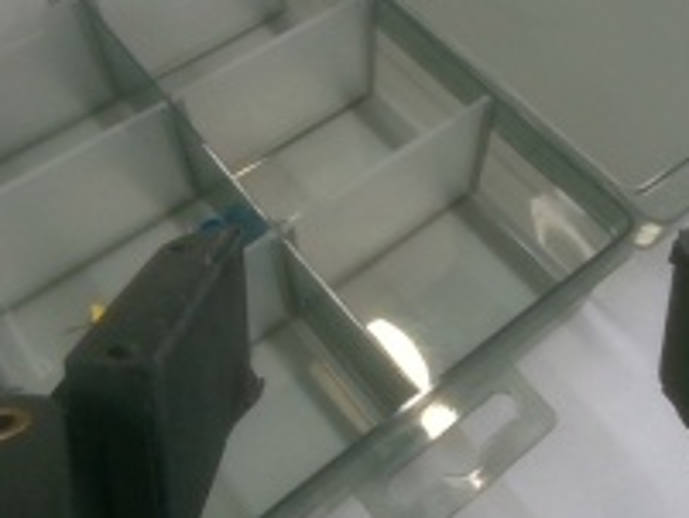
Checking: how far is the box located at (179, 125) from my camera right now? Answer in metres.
It's about 0.188m away.
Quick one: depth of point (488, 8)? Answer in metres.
Point (488, 8) sits about 0.256m away.
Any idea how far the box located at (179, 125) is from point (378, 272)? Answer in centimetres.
It's about 6.5cm.
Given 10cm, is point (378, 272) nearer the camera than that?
no
